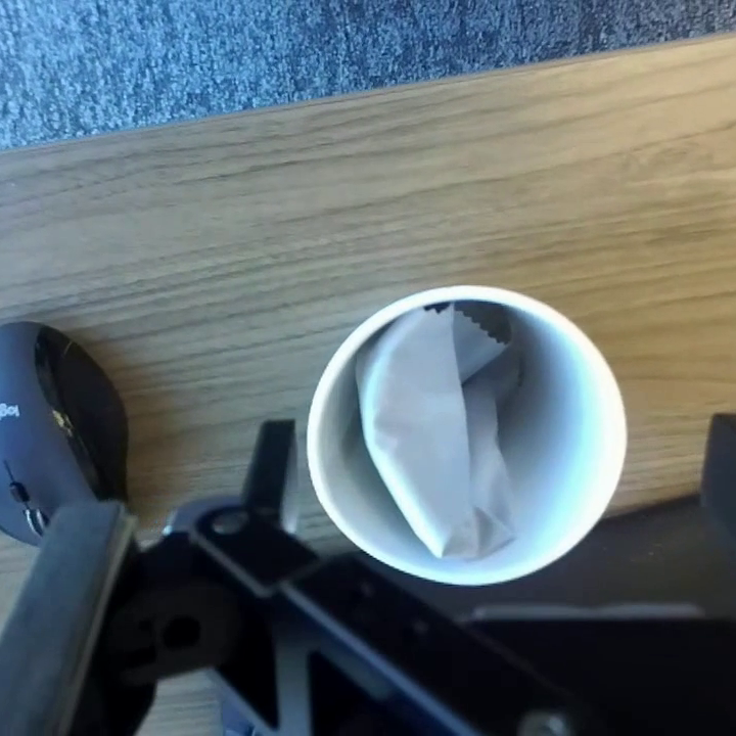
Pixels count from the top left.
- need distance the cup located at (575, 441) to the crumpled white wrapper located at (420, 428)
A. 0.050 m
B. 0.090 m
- A. 0.050 m
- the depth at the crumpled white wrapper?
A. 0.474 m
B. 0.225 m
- B. 0.225 m
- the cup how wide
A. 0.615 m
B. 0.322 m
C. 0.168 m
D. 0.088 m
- D. 0.088 m
